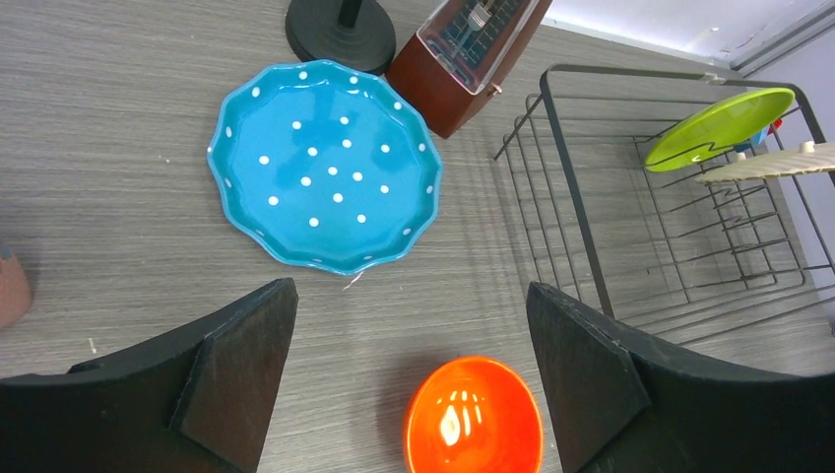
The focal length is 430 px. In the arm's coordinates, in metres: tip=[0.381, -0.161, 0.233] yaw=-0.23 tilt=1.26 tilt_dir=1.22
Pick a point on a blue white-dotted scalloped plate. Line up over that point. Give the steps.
Blue white-dotted scalloped plate: at (326, 167)
Going straight down, the gripper lands at: (313, 351)
Gap right in the picture ≈ -0.004 m
Gap up in the picture ≈ 0.154 m
Picture right, in the arm's axes = (cos(yaw), sin(yaw)) = (cos(-0.23), sin(-0.23)) = (0.974, -0.228)
Picture up, in the arm's axes = (-sin(yaw), cos(yaw)) = (0.228, 0.974)
Move = gap right × picture right + gap up × picture up = -0.004 × (0.974, -0.228) + 0.154 × (0.228, 0.974) = (0.031, 0.151) m
Target = tip + move = (0.381, -0.161) + (0.031, 0.151) = (0.412, -0.010) m
Length of the move = √(0.031² + 0.151²) = 0.154 m
Lined up before the move (within 0.02 m)? 0.154 ≥ 0.02, so no
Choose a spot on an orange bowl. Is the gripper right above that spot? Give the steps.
Orange bowl: at (474, 421)
Going straight down, the gripper lands at: (313, 351)
Gap right in the picture ≈ 0.125 m
Gap up in the picture ≈ -0.053 m
Picture right, in the arm's axes = (cos(yaw), sin(yaw)) = (cos(-0.23), sin(-0.23)) = (0.974, -0.228)
Picture up, in the arm's axes = (-sin(yaw), cos(yaw)) = (0.228, 0.974)
Move = gap right × picture right + gap up × picture up = 0.125 × (0.974, -0.228) + (-0.053) × (0.228, 0.974) = (0.110, -0.080) m
Target = tip + move = (0.381, -0.161) + (0.110, -0.080) = (0.491, -0.241) m
Length of the move = √(0.110² + (-0.080)²) = 0.136 m
Lined up (within 0.02 m)? 0.136 ≥ 0.02, so no
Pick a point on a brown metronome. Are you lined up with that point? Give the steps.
Brown metronome: at (453, 63)
Going straight down, the gripper lands at: (313, 351)
Gap right in the picture ≈ 0.091 m
Gap up in the picture ≈ 0.246 m
Picture right, in the arm's axes = (cos(yaw), sin(yaw)) = (cos(-0.23), sin(-0.23)) = (0.974, -0.228)
Picture up, in the arm's axes = (-sin(yaw), cos(yaw)) = (0.228, 0.974)
Move = gap right × picture right + gap up × picture up = 0.091 × (0.974, -0.228) + 0.246 × (0.228, 0.974) = (0.145, 0.219) m
Target = tip + move = (0.381, -0.161) + (0.145, 0.219) = (0.526, 0.058) m
Length of the move = √(0.145² + 0.219²) = 0.263 m
Lined up (within 0.02 m)? 0.263 ≥ 0.02, so no
